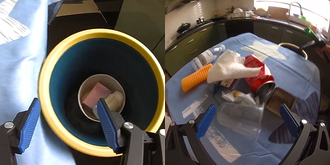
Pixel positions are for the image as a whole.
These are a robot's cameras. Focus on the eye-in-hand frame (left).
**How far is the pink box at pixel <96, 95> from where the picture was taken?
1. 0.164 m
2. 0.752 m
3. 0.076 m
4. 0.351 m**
4

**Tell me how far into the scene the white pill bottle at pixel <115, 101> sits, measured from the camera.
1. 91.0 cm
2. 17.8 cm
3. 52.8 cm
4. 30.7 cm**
4

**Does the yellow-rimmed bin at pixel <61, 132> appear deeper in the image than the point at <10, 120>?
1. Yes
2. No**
1

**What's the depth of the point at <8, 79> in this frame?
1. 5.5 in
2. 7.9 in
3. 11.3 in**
1

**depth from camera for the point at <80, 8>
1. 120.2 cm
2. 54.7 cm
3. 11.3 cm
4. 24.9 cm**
1

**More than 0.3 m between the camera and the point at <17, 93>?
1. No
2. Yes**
1

